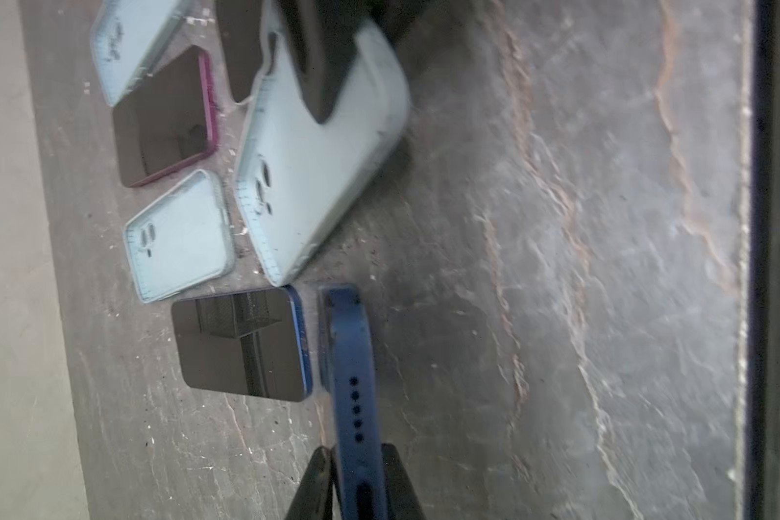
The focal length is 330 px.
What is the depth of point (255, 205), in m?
0.22
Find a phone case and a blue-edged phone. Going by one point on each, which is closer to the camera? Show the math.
Phone case: at (178, 235), depth: about 28.1 cm
Blue-edged phone: at (364, 503), depth: about 6.3 cm
Compare the depths: 6.3 < 28.1
Closer to the camera: blue-edged phone
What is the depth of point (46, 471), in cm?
51.4
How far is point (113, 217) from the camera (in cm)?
35.5
